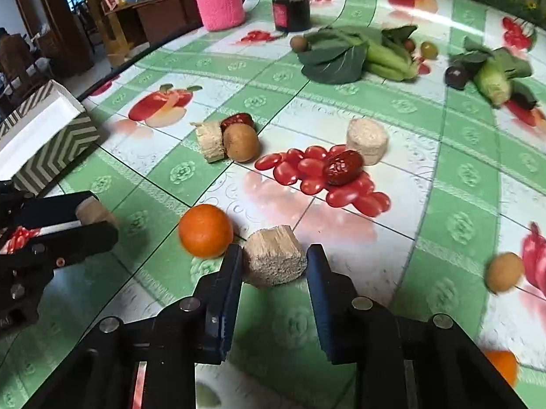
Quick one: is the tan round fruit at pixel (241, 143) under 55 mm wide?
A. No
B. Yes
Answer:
B. Yes
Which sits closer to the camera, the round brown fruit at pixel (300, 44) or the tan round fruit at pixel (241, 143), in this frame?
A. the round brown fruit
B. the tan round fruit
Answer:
B. the tan round fruit
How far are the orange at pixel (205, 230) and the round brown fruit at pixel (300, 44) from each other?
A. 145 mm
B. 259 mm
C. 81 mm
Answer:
B. 259 mm
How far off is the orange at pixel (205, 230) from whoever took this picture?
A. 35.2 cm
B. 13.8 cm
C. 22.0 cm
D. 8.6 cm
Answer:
B. 13.8 cm
